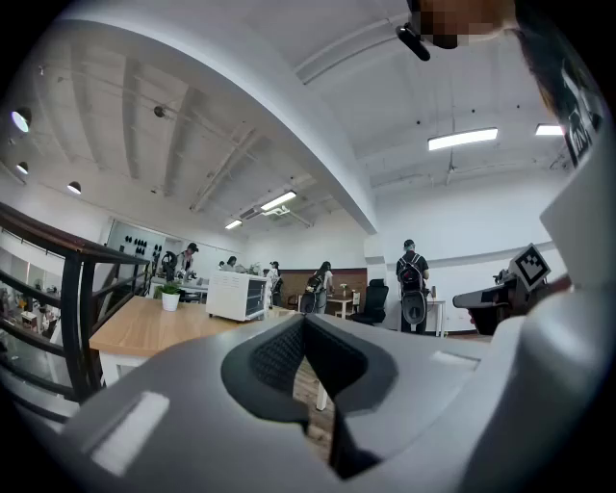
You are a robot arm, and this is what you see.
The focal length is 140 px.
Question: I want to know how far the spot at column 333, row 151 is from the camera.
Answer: Approximately 165 centimeters

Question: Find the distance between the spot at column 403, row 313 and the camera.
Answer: Approximately 184 centimeters

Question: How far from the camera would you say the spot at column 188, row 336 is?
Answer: Approximately 40 centimeters

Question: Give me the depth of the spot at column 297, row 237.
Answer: Approximately 498 centimeters

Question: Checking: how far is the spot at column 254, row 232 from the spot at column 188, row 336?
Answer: Approximately 679 centimeters

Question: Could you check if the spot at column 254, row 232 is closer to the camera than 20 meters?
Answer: Yep

